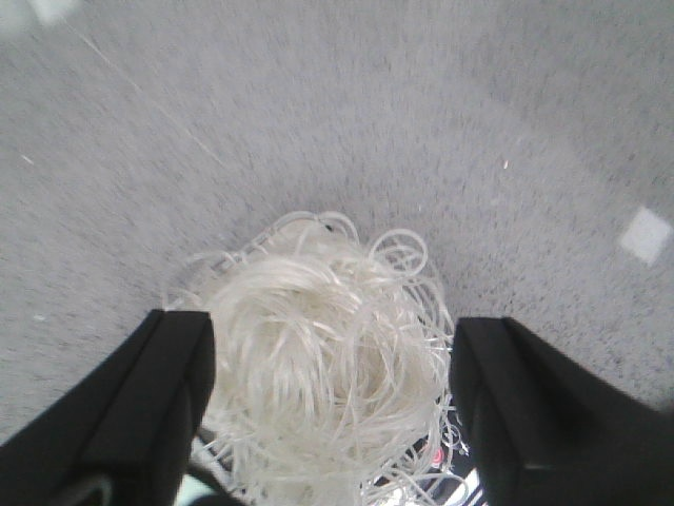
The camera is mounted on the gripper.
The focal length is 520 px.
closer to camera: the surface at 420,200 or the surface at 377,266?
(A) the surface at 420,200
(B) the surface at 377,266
(B) the surface at 377,266
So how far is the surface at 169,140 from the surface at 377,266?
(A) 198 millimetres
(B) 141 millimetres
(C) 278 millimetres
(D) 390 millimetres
(A) 198 millimetres
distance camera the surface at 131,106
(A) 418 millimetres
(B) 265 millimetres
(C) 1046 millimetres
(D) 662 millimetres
(A) 418 millimetres
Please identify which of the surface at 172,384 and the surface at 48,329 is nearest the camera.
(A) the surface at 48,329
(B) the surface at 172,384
(B) the surface at 172,384
